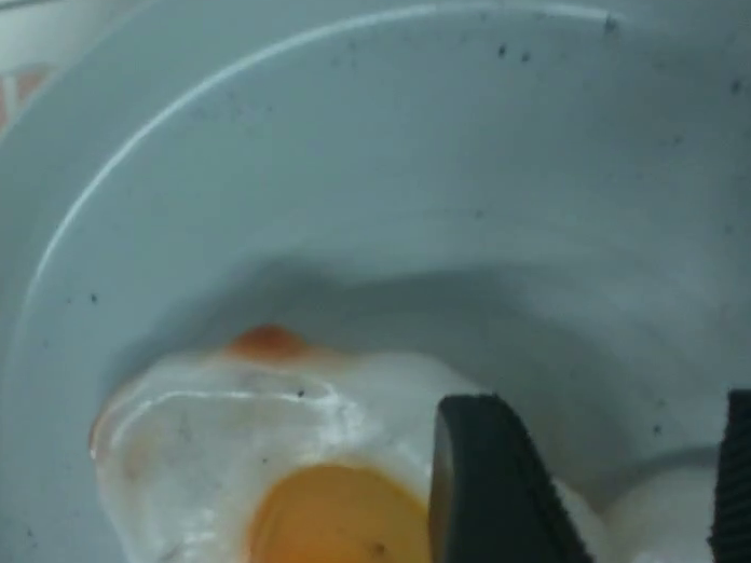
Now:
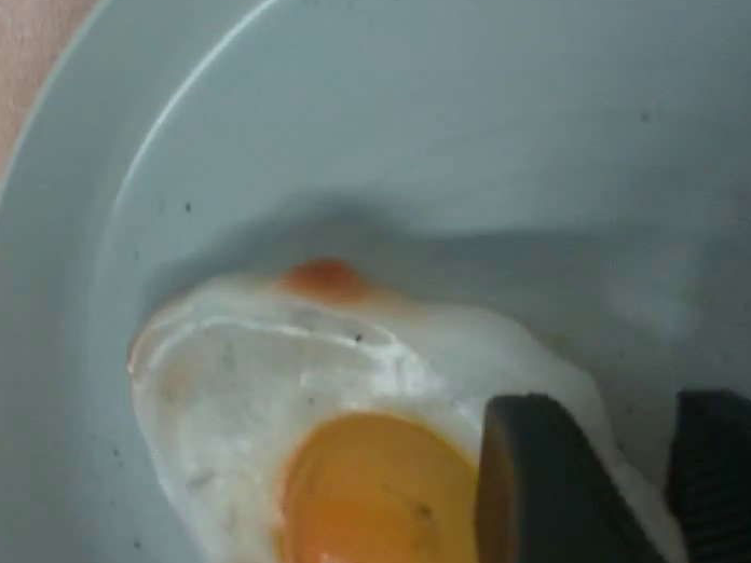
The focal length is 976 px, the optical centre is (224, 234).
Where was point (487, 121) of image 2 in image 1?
[354, 218]
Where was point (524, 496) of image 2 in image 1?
on the gripper
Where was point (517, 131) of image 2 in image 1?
[380, 226]
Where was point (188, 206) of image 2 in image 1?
[93, 300]
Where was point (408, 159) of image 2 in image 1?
[289, 252]
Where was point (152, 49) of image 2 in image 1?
[58, 159]
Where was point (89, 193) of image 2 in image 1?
[0, 291]
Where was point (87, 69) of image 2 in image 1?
out of view
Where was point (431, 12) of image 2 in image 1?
[302, 126]
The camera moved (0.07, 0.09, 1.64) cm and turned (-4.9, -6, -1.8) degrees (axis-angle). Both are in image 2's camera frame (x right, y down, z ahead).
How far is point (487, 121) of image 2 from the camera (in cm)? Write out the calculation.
Match in image 1: (354, 218)
Lens distortion: small
Without the rotation = (354, 218) rotated by (4.9, 6, 1.8) degrees = (463, 139)
Parallax in x = 463 - 487 = -24 px
Pixels from centre = 463 - 224 = 239 px
Depth = (focal length * move right - pixels from centre * move ahead) / parallax = (976 * 0.07 - 239 * 1.64) / (-24) = (68.32 - 391.96) / (-24) = -323.64 / (-24) = 13.5 cm
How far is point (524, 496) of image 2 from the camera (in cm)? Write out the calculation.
Match in image 1: it moves with the camera, so can't triangulate
Depth ~ 9.0 cm
